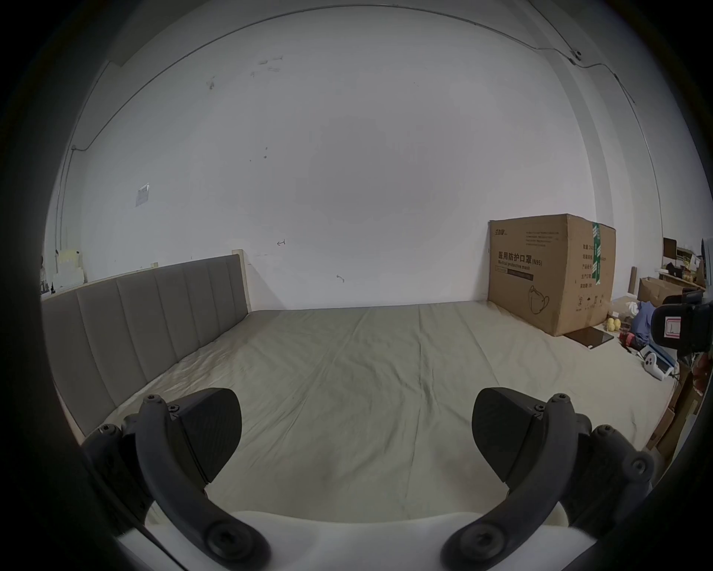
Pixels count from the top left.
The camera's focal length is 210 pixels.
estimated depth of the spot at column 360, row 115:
38 in.
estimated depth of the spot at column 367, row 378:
21 in.
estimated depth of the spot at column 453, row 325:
33 in.
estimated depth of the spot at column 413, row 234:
44 in.
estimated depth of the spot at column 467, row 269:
45 in.
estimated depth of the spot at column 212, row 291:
33 in.
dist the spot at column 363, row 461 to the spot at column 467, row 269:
45 in.
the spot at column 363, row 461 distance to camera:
11 in.
